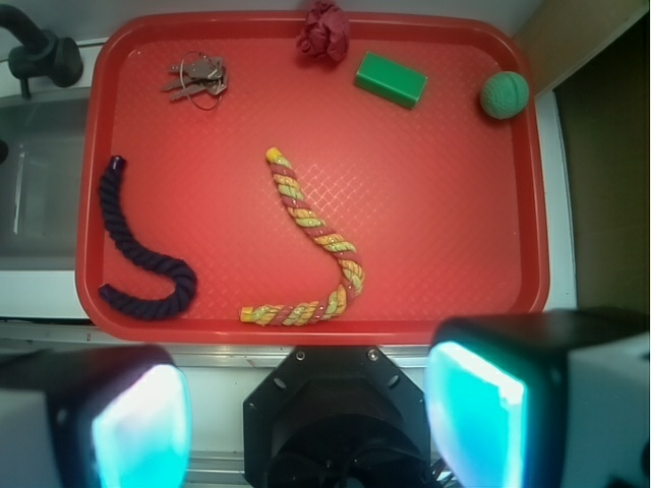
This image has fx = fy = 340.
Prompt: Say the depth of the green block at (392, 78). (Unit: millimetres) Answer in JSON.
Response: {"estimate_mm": 304}

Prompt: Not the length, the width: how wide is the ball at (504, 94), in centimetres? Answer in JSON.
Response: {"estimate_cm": 4.4}

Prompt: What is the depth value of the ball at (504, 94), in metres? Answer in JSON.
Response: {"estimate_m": 0.290}

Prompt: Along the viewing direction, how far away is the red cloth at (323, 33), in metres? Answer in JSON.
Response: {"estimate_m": 0.279}

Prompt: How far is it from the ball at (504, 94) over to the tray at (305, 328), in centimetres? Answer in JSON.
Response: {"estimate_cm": 27.4}

